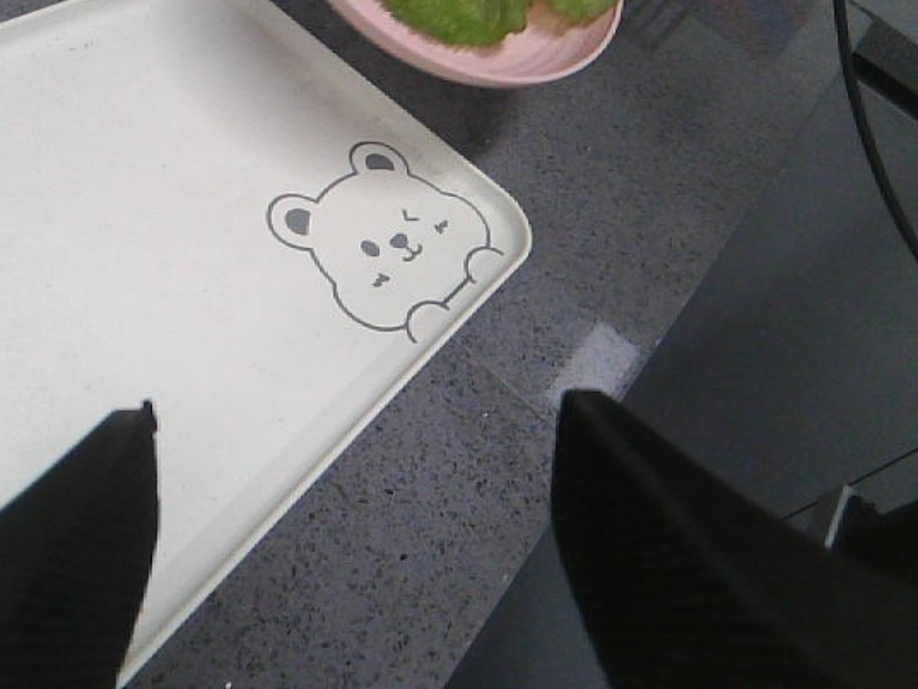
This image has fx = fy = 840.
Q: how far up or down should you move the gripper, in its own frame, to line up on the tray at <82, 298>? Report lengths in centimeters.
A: Go 7.8 cm down.
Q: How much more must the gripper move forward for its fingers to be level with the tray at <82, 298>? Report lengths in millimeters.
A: 219 mm ahead.
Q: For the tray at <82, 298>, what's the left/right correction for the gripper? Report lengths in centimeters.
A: My estimate is 10.7 cm to the left.
